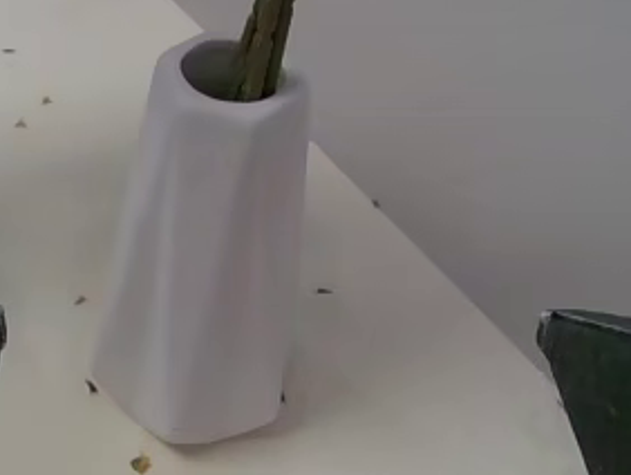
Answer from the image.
**So how far away from us is the surface at 278,460 in this picture? Report lengths in centimeters.**
~34.0 cm.

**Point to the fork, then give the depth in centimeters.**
No fork in view.

**What's the depth of the vase at pixel 215,247 in this frame? Report lengths in centimeters.**
~26.4 cm.

